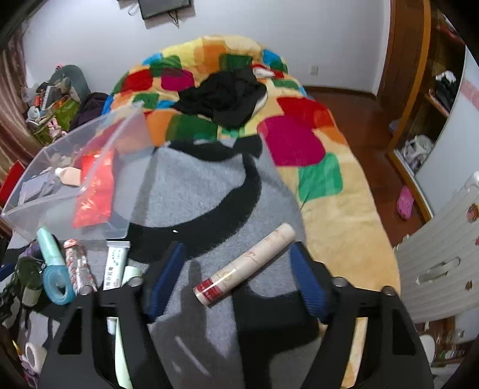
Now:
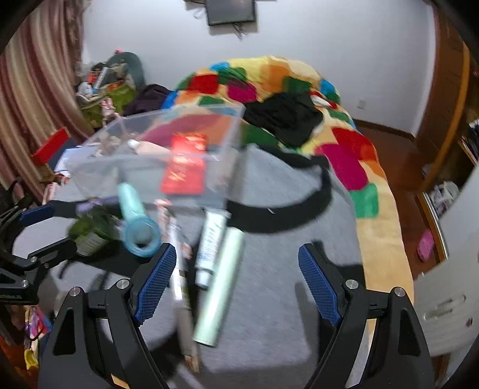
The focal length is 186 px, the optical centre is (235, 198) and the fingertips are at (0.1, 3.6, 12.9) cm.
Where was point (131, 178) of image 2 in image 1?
[54, 215]
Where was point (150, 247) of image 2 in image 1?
[65, 295]
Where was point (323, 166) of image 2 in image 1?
[247, 154]
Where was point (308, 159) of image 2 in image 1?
[229, 147]
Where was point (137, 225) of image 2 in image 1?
[50, 274]
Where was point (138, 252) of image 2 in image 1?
[57, 300]
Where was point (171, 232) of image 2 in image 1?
[77, 276]
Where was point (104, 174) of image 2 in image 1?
[35, 214]
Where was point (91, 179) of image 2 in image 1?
[27, 222]
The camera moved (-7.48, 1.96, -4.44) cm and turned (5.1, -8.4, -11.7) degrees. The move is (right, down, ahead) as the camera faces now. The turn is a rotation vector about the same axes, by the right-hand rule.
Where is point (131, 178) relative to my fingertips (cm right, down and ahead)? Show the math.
In image 1: (54, 215)
Lens distortion: too large to triangulate
Depth by eye ≈ 19.2 cm
Right of the camera ≈ -12.1 cm
Down from the camera ≈ -2.4 cm
From the fingertips = (right, down, depth) - fingertips = (-12.1, -2.4, 19.2) - (0.1, 3.6, 12.9) = (-12.2, -6.0, 6.3) cm
Between the fingers? no
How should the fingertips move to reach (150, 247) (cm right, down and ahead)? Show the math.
In image 1: (65, 295)
Lens distortion: too large to triangulate
Depth by eye ≈ 15.4 cm
Right of the camera ≈ -7.8 cm
Down from the camera ≈ 4.5 cm
From the fingertips = (right, down, depth) - fingertips = (-7.8, 4.5, 15.4) - (0.1, 3.6, 12.9) = (-7.9, 0.9, 2.5) cm
Between the fingers? no
